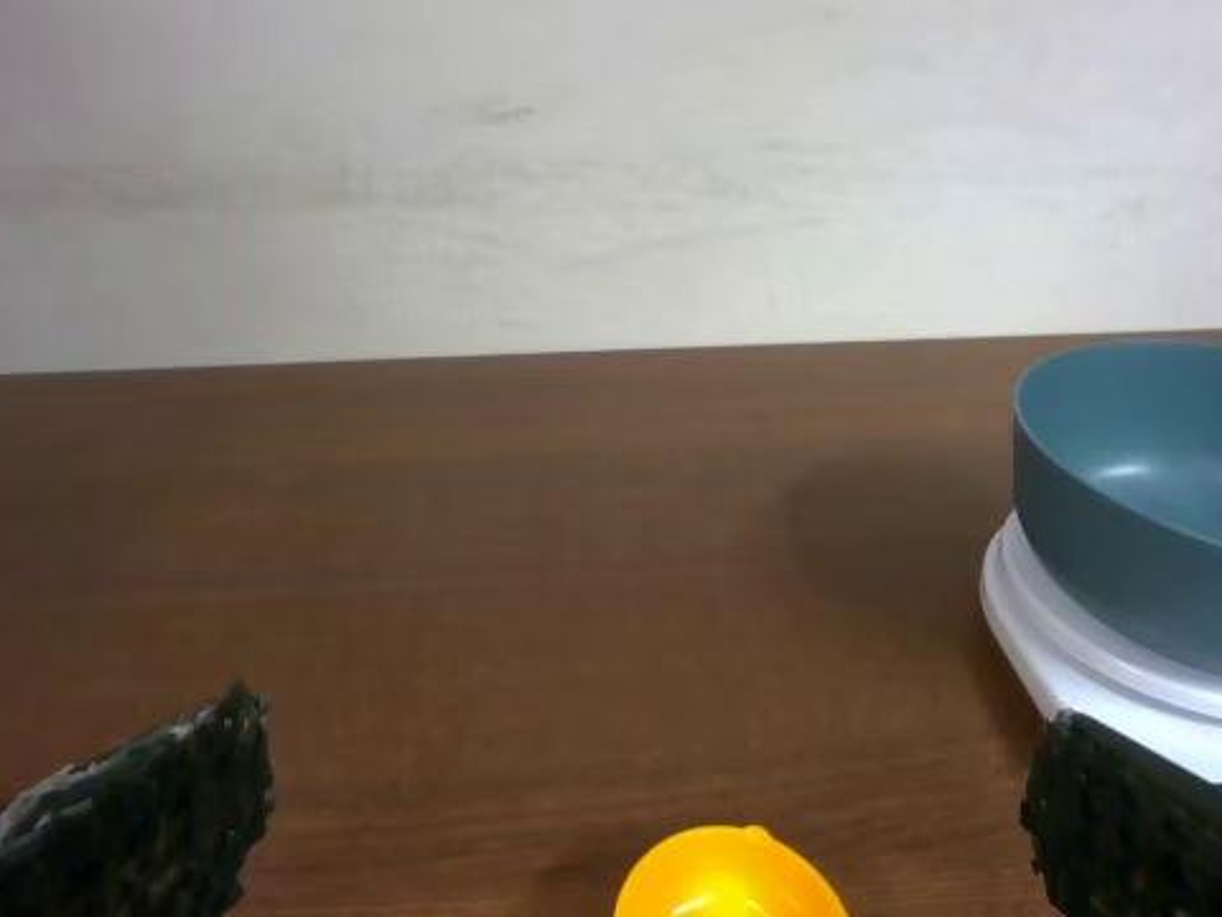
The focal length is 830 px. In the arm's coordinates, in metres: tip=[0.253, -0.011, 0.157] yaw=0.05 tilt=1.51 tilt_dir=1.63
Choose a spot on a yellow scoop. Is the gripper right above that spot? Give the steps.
Yellow scoop: at (721, 869)
Spot straight below the gripper: below the image
Offset right in the image: about 0.014 m
Offset up in the image: about 0.078 m
Image right, in the arm's axes = (cos(yaw), sin(yaw)) = (cos(0.05), sin(0.05)) = (0.999, 0.050)
Image up, in the arm's axes = (-sin(yaw), cos(yaw)) = (-0.050, 0.999)
Move = offset right * image right + offset up * image up = 0.014 * (0.999, 0.050) + 0.078 * (-0.050, 0.999) = (0.010, 0.079) m
Goal = tip + move = (0.253, -0.011) + (0.010, 0.079) = (0.263, 0.068) m
Length of the move = sqrt(0.010^2 + 0.079^2) = 0.080 m
Lined up (within 0.02 m)? 0.080 >= 0.02, so no
